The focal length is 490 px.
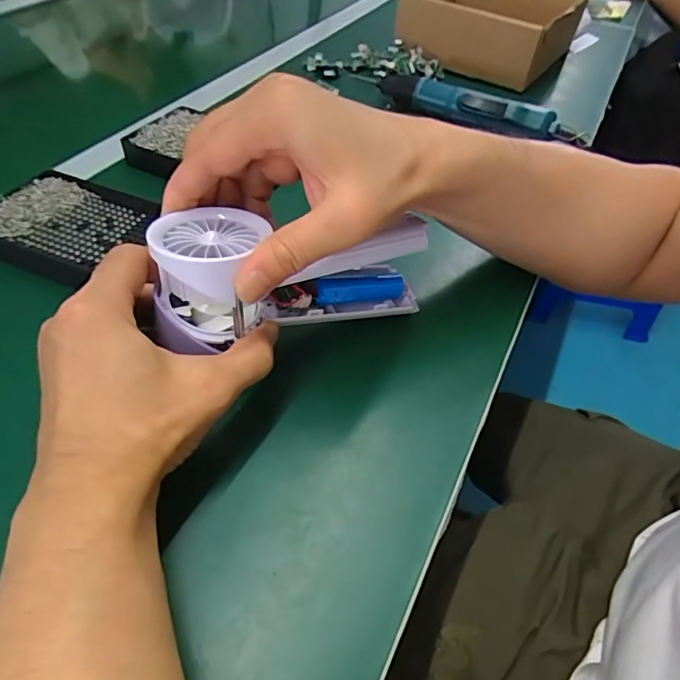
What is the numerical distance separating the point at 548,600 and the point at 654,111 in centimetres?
115.7

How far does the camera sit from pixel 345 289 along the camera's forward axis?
317 millimetres

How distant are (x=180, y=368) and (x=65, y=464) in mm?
61

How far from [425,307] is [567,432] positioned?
325 mm

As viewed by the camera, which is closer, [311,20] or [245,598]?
[245,598]

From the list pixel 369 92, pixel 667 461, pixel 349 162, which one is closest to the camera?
pixel 349 162

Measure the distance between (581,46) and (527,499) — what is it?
2.376 ft

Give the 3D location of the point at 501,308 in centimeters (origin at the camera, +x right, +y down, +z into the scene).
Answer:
(12.2, -2.3, 37.3)

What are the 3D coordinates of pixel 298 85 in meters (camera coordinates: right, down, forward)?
(-0.019, -0.117, 0.233)

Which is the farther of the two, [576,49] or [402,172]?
[576,49]

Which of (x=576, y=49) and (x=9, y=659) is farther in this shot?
(x=576, y=49)

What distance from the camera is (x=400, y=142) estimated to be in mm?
258

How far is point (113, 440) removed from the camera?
20.0cm

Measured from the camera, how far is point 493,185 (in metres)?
0.28

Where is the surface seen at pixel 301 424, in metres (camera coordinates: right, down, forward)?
(-0.023, 0.050, 0.283)

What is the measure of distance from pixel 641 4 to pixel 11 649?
4.205ft

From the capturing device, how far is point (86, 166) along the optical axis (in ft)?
1.60

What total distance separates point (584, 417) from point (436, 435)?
40.6cm

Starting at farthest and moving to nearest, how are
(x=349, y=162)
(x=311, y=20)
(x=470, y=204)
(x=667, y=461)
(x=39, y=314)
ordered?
(x=311, y=20), (x=667, y=461), (x=39, y=314), (x=470, y=204), (x=349, y=162)

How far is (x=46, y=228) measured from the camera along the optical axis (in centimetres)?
37.2

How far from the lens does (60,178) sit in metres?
0.41

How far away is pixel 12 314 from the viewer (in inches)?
12.81

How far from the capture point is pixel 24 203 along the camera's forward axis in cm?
38.0
